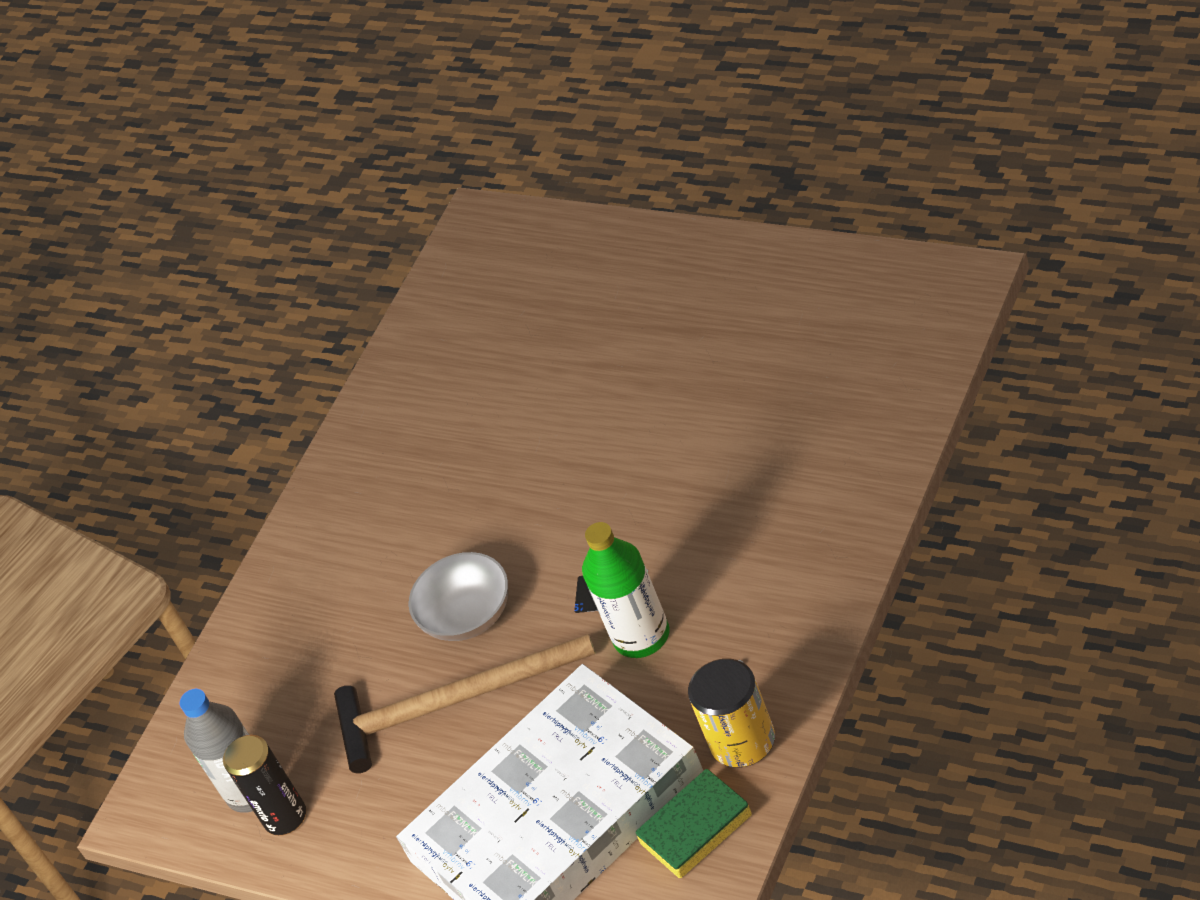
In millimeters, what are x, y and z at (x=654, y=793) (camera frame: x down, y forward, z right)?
(371, 2897, 59)

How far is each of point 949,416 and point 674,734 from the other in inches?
21.61

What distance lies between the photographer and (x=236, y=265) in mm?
5101

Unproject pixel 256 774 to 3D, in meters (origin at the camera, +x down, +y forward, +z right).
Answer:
(0.357, 2.952, -0.378)

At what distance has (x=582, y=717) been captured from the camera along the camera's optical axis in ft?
9.748

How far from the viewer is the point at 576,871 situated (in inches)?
112.78

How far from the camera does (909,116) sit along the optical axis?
16.013ft

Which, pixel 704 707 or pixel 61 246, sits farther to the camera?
pixel 61 246

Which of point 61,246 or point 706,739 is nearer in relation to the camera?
point 706,739

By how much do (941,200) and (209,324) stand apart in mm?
1377

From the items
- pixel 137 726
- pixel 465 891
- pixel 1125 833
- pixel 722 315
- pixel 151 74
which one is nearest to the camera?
pixel 465 891

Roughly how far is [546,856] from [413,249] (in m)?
2.301

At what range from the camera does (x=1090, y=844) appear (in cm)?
382.0

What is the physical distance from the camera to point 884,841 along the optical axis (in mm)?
3912

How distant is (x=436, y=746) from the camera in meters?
3.068

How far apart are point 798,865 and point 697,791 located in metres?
1.063

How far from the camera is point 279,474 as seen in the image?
4.715 m
